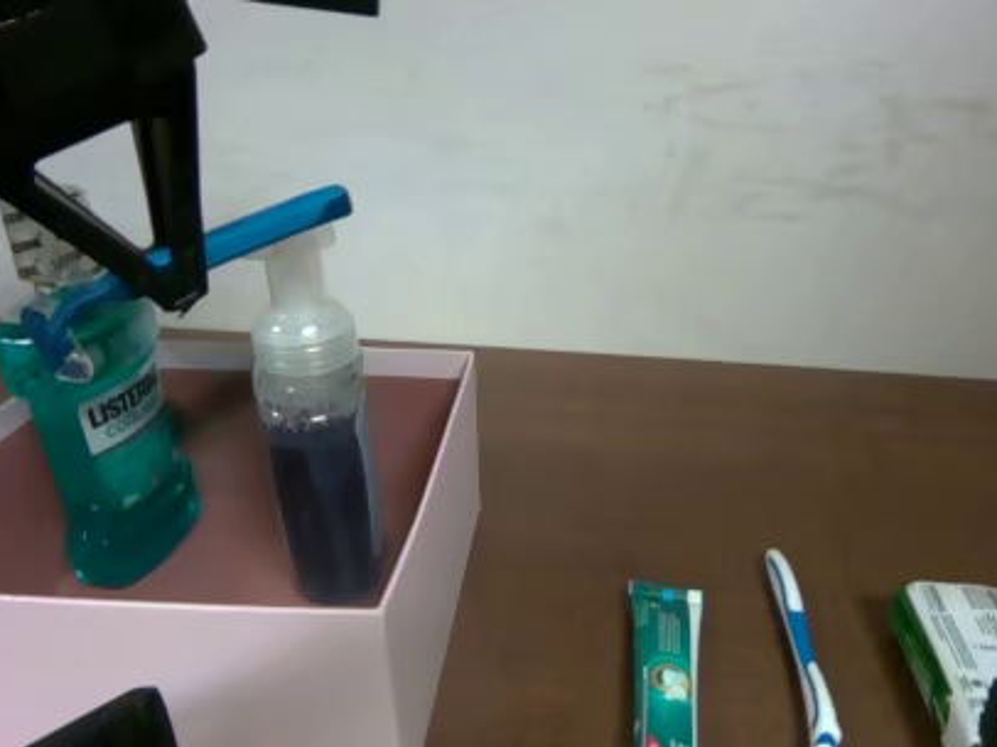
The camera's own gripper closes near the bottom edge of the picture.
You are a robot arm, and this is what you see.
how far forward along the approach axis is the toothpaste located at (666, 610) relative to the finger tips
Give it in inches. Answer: 8.5 inches.
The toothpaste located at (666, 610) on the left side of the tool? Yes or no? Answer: No.
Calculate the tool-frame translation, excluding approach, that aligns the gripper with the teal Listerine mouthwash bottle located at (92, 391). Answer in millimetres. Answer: Left 195 millimetres, down 48 millimetres.
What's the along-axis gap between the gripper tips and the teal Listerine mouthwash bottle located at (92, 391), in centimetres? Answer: 23.5 centimetres.
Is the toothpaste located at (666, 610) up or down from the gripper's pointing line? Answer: Down.
